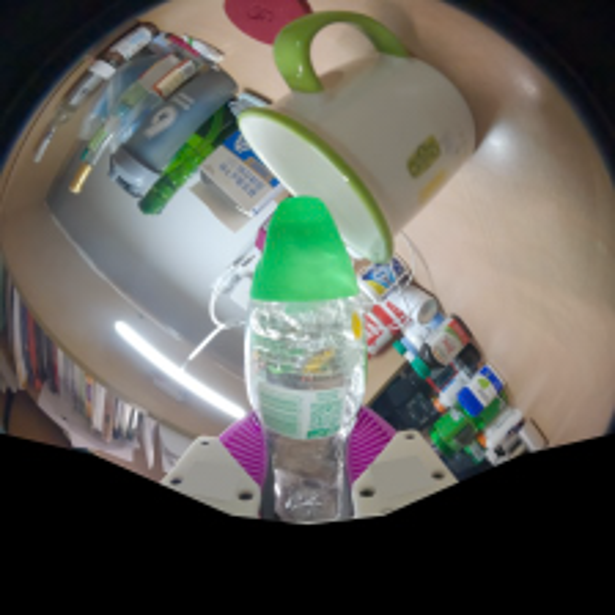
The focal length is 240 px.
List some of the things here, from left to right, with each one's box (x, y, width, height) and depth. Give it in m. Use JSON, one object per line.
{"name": "small cardboard box", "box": [200, 132, 86, 85], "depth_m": 0.297}
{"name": "small plastic bottle", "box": [420, 316, 52, 52], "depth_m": 0.332}
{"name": "small plastic bottle", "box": [431, 398, 74, 58], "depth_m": 0.349}
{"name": "small plastic bottle", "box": [459, 365, 46, 52], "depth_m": 0.311}

